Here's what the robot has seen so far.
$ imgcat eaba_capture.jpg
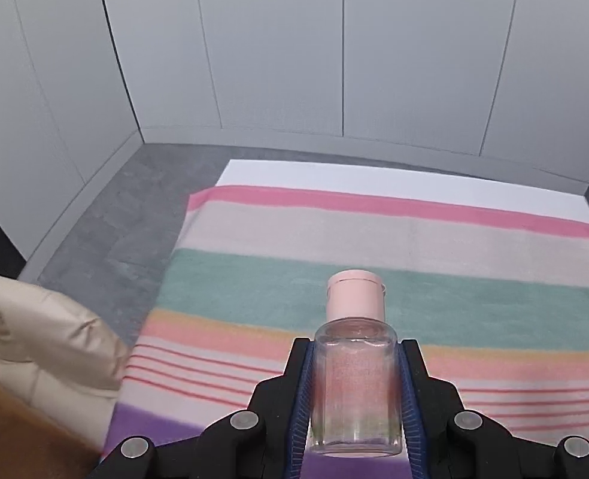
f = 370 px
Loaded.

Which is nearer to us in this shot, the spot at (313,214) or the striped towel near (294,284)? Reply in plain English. Going with the striped towel near (294,284).
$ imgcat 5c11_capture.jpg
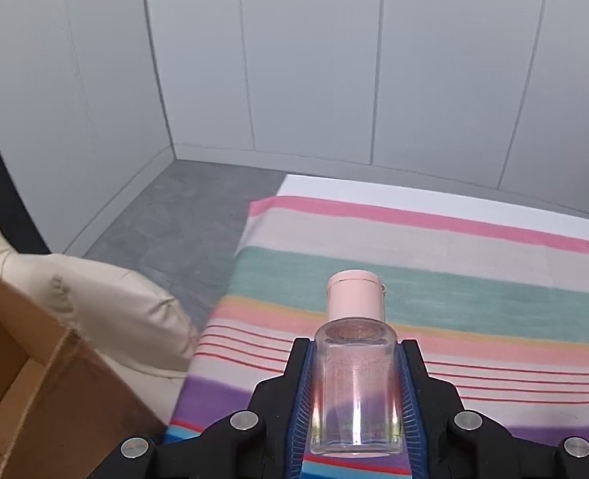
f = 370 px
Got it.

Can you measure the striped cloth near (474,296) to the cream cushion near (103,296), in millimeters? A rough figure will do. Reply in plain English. I'd say 425 millimeters.
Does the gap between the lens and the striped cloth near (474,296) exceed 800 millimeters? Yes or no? No
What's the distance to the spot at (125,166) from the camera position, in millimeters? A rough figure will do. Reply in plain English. I'd say 1328 millimeters.
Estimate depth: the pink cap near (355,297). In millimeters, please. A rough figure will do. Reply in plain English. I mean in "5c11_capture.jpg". It's roughly 115 millimeters from the lens.
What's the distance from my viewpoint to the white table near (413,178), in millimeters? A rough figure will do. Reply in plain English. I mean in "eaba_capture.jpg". Estimated at 470 millimeters.
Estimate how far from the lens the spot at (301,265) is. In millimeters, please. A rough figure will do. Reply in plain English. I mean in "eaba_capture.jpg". Around 390 millimeters.
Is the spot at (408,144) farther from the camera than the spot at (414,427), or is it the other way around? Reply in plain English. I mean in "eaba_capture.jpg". Probably the spot at (408,144).
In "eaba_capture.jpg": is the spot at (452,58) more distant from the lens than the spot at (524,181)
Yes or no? No
